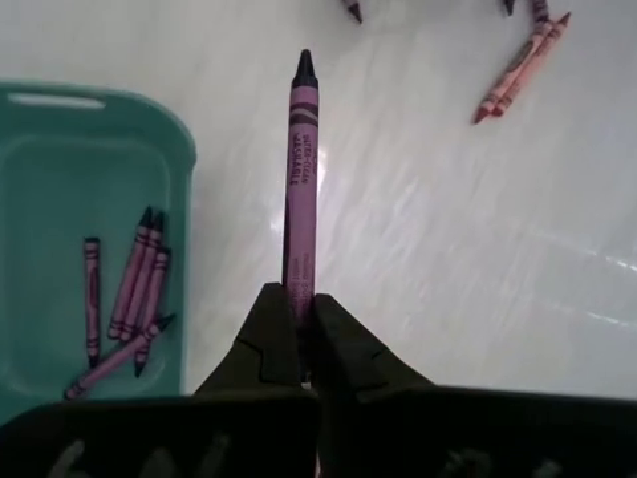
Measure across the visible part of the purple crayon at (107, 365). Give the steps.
Actual size: about 9.5 cm
Edges: (64, 398), (172, 316)
Apparent size = sqrt((172 - 64)^2 + (398 - 316)^2) = 136 px
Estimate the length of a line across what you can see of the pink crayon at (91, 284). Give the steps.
Actual size: about 9.1 cm
Edges: (91, 238), (91, 367)
Apparent size = 367 - 238 = 129 px
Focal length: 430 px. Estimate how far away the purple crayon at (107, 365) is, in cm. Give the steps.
Depth = focal length * actual size / apparent size = 430 * 9.5 / 136 = 30.0 cm
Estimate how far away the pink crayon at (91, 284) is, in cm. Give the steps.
Depth = focal length * actual size / apparent size = 430 * 9.1 / 129 = 30.3 cm
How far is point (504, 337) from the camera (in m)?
0.378
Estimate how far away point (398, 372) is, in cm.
6.5
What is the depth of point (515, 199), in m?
0.368
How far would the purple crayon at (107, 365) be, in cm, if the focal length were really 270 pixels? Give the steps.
Depth = focal length * actual size / apparent size = 270 * 9.5 / 136 = 18.9 cm
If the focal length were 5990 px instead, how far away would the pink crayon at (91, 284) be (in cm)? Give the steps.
Depth = focal length * actual size / apparent size = 5990 * 9.1 / 129 = 422.6 cm
